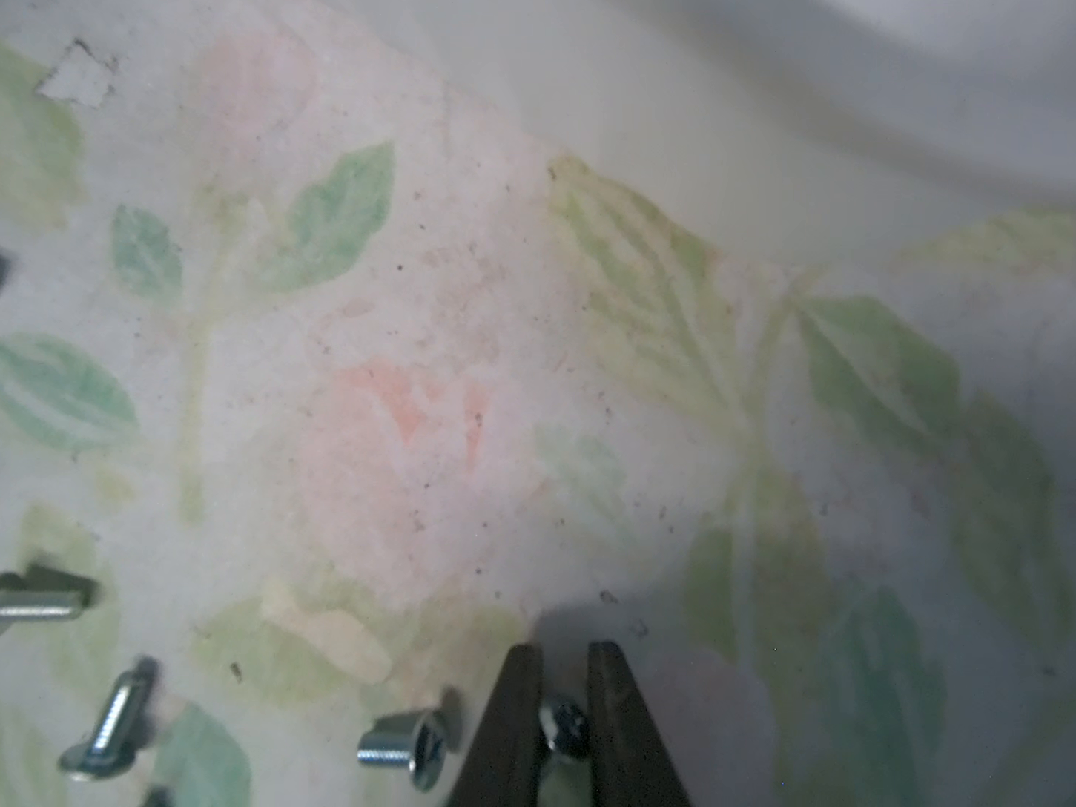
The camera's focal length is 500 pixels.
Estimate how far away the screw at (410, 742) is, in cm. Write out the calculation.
Real size ≈ 1.5 cm
Edge pixels: (373, 725), (443, 758)
Apparent size = √((443 - 373)² + (758 - 725)²) = 77 px
Distance from the camera = focal length × real size / apparent size = 500 × 1.5 / 77 = 9.7 cm
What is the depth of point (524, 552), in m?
0.101
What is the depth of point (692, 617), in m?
0.099
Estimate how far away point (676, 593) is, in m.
0.100
